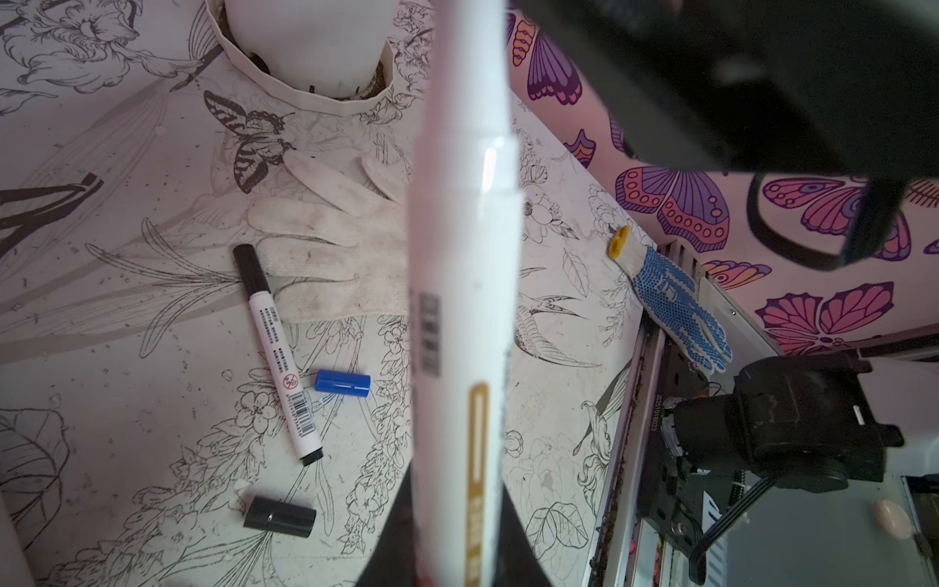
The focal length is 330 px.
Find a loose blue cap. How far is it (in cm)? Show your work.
Position in the image: (341, 383)
Edge pixels: (315, 379), (370, 386)
Span in the image = sqrt((370 - 315)^2 + (386 - 379)^2) = 55 px
Real span: about 3.5 cm
Depth = focal length * real span / span in the image = 330 * 3.5 / 55 = 21.0 cm
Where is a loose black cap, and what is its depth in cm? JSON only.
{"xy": [279, 516], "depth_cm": 17.6}
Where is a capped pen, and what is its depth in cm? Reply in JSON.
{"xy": [277, 356], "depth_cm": 20.3}
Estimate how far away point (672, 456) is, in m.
0.329
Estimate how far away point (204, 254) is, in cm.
21.6
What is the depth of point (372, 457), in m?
0.218
